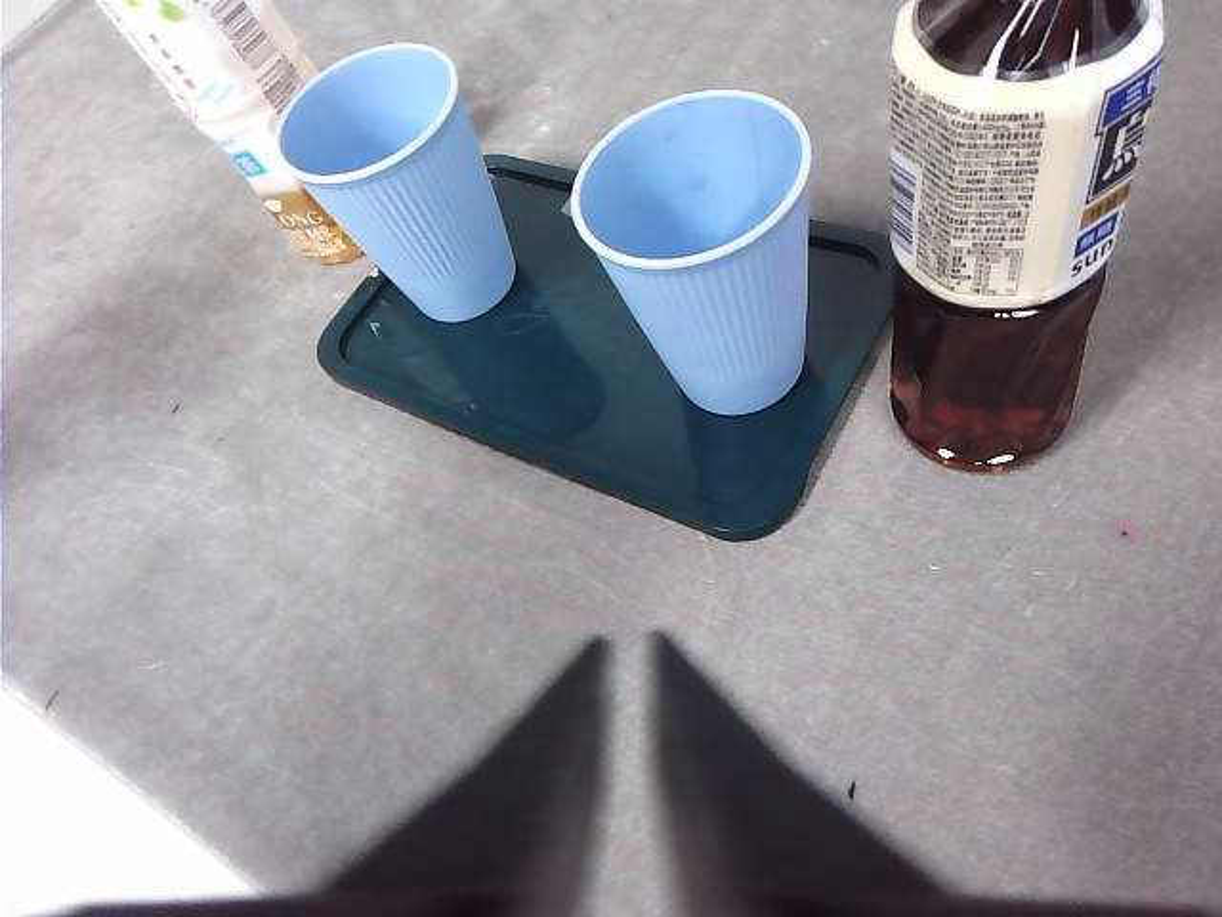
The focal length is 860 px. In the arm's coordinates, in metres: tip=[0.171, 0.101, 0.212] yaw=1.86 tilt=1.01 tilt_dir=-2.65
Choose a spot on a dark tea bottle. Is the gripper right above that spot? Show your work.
Dark tea bottle: pixel (1005, 209)
Going straight down, the gripper lands at: (808, 885)
Offset right in the picture ≈ 0.080 m
Offset up in the picture ≈ 0.121 m
Picture right, in the arm's axes = (cos(yaw), sin(yaw)) = (cos(1.86), sin(1.86)) = (-0.285, 0.958)
Picture up, in the arm's axes = (-sin(yaw), cos(yaw)) = (-0.958, -0.285)
Move = offset right * picture right + offset up * picture up = 0.080 * (-0.285, 0.958) + 0.121 * (-0.958, -0.285) = (-0.139, 0.042) m
Target = tip + move = (0.171, 0.101) + (-0.139, 0.042) = (0.032, 0.143) m
Distance to move = sqrt((-0.139)^2 + 0.042^2) = 0.145 m
Lined up (within 0.02 m)? 0.145 >= 0.02, so no
